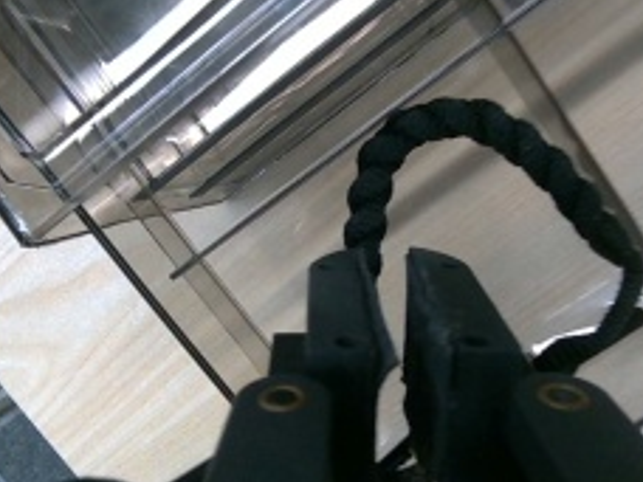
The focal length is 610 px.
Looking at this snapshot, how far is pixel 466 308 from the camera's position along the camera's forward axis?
0.283 feet

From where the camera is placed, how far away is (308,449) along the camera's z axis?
6.2 centimetres

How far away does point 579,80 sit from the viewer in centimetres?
18.1

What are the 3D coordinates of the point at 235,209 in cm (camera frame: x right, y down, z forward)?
(-2.8, -1.0, 19.9)

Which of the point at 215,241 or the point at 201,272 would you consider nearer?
the point at 201,272

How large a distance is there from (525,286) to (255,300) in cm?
8.7

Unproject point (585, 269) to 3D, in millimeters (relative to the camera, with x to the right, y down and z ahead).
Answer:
(82, 9, 187)

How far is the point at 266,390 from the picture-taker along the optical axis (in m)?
0.072

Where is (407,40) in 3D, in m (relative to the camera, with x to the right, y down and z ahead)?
(0.026, -0.060, 0.185)

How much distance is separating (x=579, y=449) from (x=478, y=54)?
14.7cm

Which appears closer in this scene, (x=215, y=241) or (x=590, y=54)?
(x=590, y=54)

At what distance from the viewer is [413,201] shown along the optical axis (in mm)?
192

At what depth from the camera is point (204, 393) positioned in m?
0.209

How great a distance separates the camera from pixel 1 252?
0.698 ft

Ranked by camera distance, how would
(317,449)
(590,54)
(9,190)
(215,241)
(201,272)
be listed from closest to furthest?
(317,449)
(9,190)
(201,272)
(590,54)
(215,241)

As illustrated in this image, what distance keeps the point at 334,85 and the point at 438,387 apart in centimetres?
13.0

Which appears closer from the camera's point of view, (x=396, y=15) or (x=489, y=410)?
(x=489, y=410)

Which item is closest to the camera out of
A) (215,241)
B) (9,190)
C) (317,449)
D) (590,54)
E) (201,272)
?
(317,449)

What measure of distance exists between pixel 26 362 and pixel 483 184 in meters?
0.168

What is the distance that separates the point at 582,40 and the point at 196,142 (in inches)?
4.76

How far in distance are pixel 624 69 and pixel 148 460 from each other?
201 millimetres

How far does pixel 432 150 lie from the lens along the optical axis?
18.9 centimetres

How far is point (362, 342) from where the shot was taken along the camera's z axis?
80 millimetres
